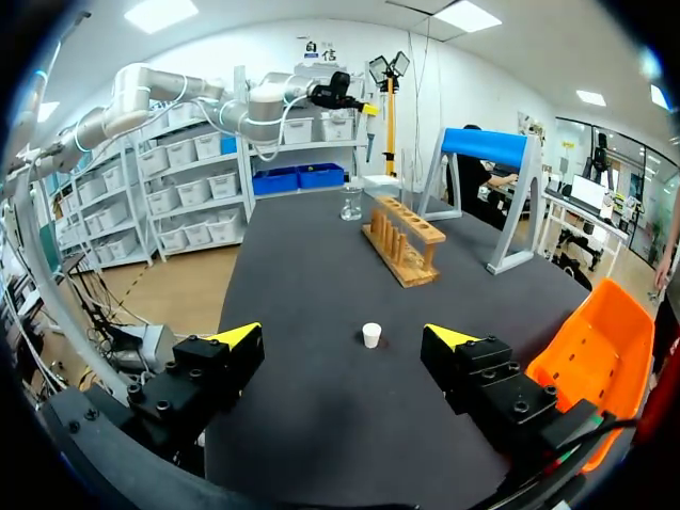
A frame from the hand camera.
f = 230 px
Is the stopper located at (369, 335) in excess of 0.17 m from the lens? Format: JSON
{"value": true}

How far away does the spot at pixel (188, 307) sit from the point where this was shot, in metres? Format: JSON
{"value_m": 1.384}

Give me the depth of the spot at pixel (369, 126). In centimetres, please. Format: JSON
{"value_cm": 53.8}

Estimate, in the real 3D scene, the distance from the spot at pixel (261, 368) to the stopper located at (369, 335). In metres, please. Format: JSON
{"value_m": 0.135}

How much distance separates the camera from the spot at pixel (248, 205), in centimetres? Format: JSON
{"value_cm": 196.6}

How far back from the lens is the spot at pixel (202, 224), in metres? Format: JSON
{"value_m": 1.880}

